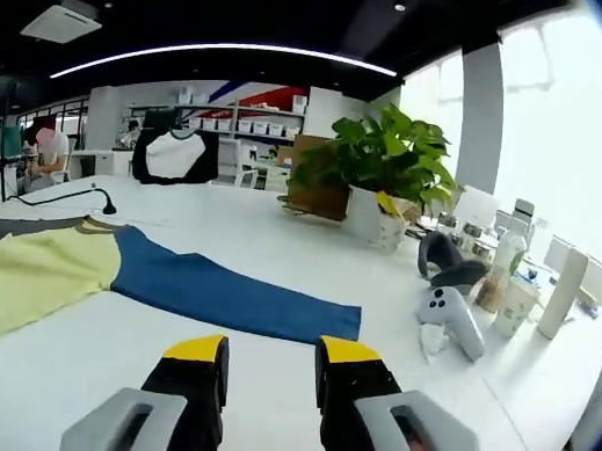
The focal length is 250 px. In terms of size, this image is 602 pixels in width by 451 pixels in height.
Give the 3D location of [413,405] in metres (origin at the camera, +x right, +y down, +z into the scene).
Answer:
(0.036, 0.053, 0.053)

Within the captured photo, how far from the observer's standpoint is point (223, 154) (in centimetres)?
241.1

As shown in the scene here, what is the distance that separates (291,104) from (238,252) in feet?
16.744

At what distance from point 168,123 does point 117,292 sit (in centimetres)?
383.8

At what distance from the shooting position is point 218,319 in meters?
0.240

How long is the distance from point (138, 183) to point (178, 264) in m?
0.769

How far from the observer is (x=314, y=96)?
15.328 ft

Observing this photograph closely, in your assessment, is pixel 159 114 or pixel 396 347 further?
pixel 159 114

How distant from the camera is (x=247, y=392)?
163mm

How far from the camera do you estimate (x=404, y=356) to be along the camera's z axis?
0.231 meters

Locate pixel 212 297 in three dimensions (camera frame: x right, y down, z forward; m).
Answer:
(-0.106, 0.088, 0.275)

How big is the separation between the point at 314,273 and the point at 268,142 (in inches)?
186.97

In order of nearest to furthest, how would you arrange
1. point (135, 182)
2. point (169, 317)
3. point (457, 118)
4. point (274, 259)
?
point (169, 317) < point (274, 259) < point (135, 182) < point (457, 118)

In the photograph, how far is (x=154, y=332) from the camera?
197mm

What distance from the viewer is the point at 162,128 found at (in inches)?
41.86

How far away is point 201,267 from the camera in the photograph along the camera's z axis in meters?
0.333

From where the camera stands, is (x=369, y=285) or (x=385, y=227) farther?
(x=385, y=227)

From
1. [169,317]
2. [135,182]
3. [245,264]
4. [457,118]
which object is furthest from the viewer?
[457,118]

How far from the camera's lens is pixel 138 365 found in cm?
15.1

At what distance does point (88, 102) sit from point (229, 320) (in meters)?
7.533

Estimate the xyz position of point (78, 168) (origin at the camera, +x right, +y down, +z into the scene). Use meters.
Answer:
(-3.866, -1.039, 2.884)

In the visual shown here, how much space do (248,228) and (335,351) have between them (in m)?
0.484

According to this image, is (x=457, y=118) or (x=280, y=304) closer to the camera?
(x=280, y=304)
